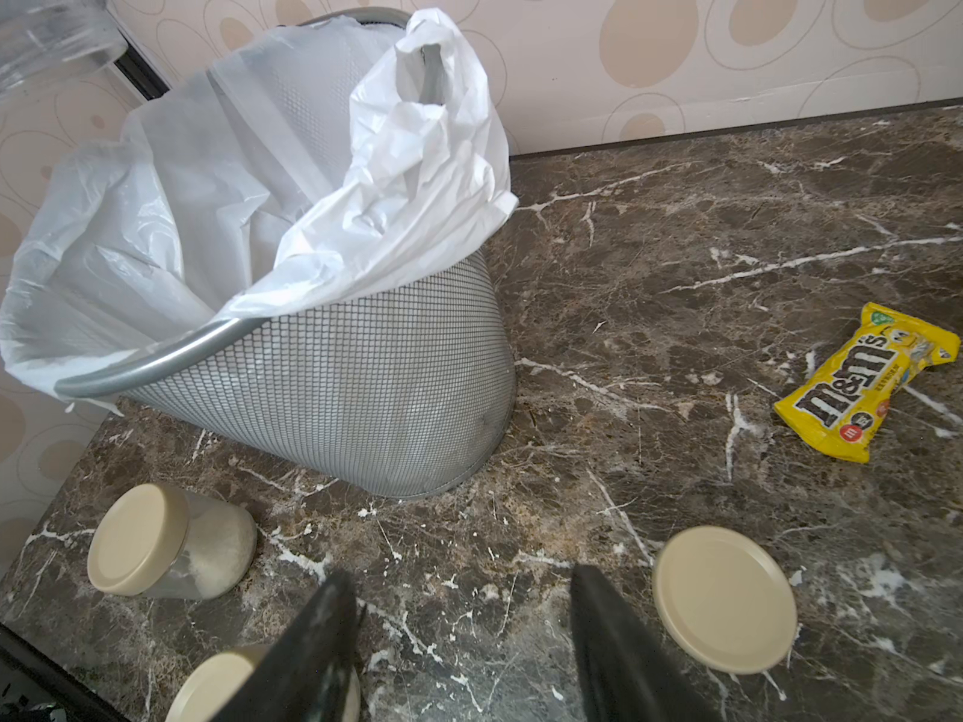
<question>Is the loose beige lid seen at column 724, row 600 located at the right of the gripper, in this picture? Answer yes or no.</question>
<answer>Yes</answer>
